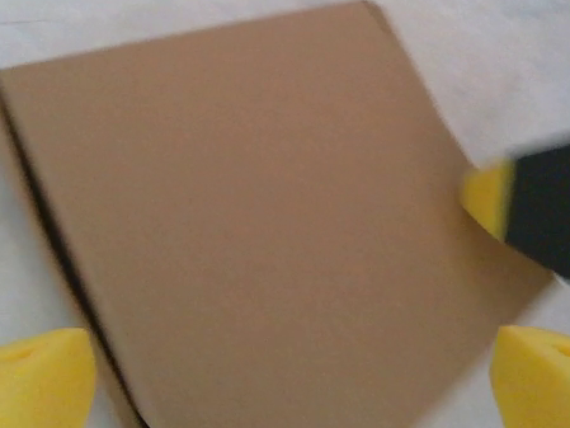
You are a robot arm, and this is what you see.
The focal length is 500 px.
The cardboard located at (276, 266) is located 10 cm from the end effector's fingertips.
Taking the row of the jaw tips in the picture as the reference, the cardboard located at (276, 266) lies above it.
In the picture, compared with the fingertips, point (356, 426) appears lower.
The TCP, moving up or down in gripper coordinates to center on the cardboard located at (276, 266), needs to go 4 cm down.
